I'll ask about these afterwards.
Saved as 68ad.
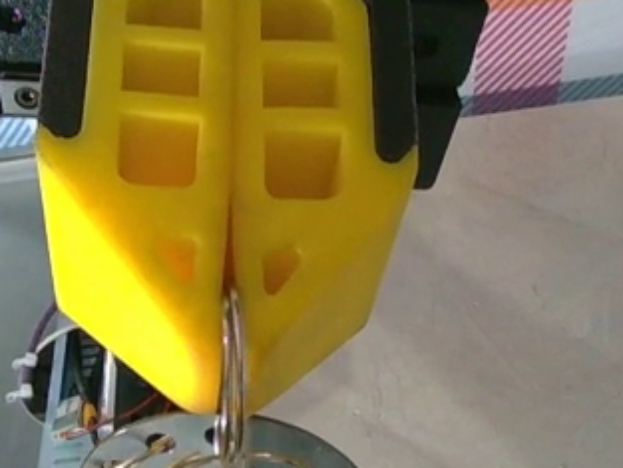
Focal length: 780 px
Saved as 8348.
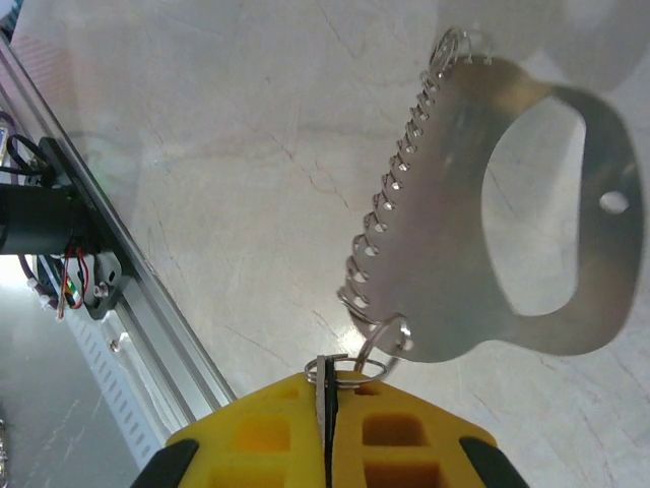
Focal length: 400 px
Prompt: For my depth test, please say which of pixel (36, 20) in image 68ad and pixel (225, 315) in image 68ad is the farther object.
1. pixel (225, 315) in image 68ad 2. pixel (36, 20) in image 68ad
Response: 2

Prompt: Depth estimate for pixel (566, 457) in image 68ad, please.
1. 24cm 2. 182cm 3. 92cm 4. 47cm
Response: 4

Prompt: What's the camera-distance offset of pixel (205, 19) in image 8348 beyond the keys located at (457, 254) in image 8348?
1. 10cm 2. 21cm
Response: 1

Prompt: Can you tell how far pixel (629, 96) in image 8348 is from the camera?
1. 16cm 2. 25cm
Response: 1

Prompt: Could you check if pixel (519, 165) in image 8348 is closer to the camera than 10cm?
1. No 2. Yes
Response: 1

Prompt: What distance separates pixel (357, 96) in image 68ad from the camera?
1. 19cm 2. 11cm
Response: 2

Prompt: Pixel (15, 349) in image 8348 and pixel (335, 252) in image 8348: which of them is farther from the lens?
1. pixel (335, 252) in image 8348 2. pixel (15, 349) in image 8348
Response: 2

